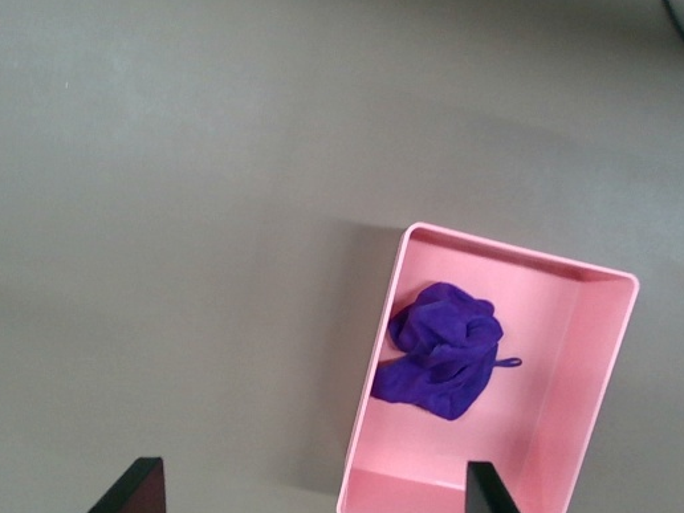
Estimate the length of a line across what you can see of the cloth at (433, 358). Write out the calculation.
True span ≈ 16.4 cm
Endpoints: (387, 400), (493, 307)
Apparent span = sqrt((493 - 387)^2 + (400 - 307)^2) = 141 px
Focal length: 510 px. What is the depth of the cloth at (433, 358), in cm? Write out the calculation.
Depth = focal length * true span / apparent span = 510 * 16.4 / 141 = 59.3 cm
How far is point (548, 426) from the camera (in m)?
0.612
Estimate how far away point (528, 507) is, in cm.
61.3
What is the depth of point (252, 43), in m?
0.558
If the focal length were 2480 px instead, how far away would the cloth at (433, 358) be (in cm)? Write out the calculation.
Depth = focal length * true span / apparent span = 2480 * 16.4 / 141 = 288.5 cm
